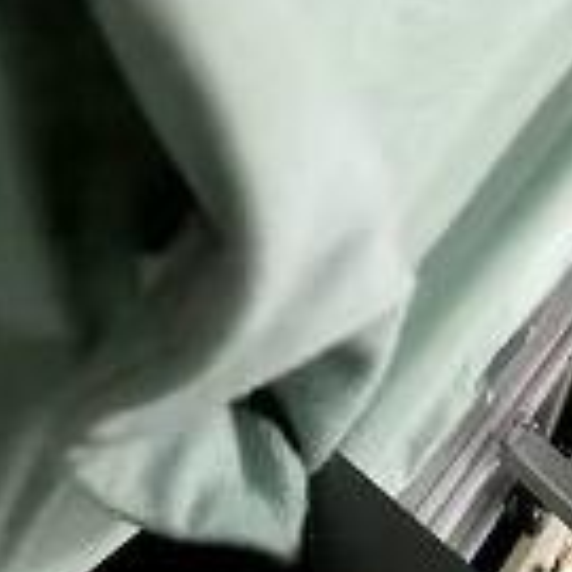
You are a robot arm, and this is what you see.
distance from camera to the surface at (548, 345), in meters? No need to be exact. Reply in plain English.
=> The z-distance from the camera to the surface at (548, 345) is 0.71 meters.
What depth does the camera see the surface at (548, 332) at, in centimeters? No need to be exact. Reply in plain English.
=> In this image, the depth of the surface at (548, 332) is roughly 71 centimeters.
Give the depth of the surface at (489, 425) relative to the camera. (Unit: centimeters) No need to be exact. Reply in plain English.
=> The distance between the lens and the surface at (489, 425) is 65 centimeters.
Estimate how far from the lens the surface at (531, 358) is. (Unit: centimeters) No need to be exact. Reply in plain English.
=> The camera is separated from the surface at (531, 358) by 69 centimeters.
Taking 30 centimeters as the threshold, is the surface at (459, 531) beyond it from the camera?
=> yes
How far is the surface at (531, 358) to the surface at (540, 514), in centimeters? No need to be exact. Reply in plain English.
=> Going straight from the surface at (531, 358) to the surface at (540, 514) covers 20 centimeters.
